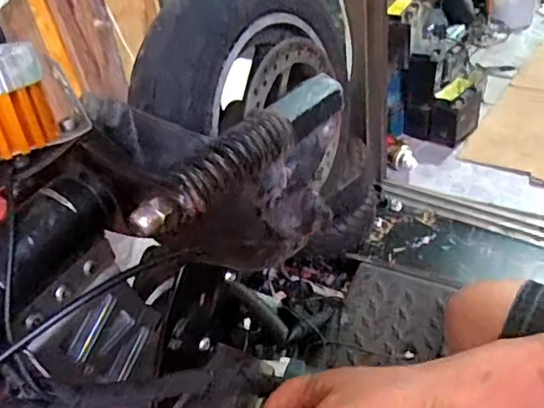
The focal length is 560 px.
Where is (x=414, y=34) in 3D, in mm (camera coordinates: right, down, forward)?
(346, -408, 1332)

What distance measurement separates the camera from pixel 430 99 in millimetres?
1378

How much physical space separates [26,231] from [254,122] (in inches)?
5.88

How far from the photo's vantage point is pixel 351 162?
3.765 feet

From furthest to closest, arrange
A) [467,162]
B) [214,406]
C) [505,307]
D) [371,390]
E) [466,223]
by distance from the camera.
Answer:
[467,162] > [466,223] > [505,307] > [214,406] > [371,390]

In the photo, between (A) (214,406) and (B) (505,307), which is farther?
(B) (505,307)

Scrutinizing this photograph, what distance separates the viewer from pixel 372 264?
111.4 centimetres

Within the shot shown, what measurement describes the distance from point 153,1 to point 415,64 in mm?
631

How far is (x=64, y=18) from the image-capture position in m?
1.170

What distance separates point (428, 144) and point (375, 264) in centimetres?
45.1

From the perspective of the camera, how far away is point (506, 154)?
4.425 feet

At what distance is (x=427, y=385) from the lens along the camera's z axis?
0.292m

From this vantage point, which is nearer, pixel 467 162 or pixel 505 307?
pixel 505 307

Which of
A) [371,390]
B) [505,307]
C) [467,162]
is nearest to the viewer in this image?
[371,390]

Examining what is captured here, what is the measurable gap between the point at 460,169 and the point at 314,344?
0.607 metres

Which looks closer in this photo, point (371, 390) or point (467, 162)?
point (371, 390)

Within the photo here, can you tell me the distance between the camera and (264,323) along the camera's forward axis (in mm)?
1019

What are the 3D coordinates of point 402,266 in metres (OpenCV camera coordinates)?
(0.261, 0.125, 1.095)

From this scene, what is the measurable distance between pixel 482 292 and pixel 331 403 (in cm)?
34.5

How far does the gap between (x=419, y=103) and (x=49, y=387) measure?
1227mm

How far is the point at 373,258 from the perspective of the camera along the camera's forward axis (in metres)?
1.127

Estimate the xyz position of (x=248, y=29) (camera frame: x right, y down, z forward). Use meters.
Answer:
(-0.016, -0.126, 0.407)

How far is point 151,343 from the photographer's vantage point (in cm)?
40.6
